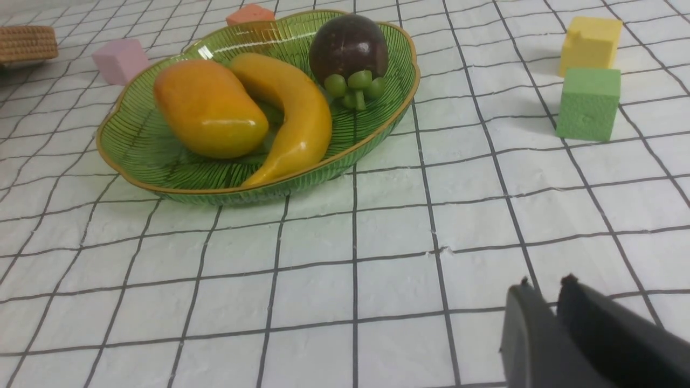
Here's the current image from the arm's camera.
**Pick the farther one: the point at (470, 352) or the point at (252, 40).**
the point at (252, 40)

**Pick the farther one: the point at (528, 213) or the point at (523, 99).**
the point at (523, 99)

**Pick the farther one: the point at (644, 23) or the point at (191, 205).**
the point at (644, 23)

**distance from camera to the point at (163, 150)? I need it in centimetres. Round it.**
~40 cm

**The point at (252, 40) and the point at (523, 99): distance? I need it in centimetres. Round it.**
~25 cm

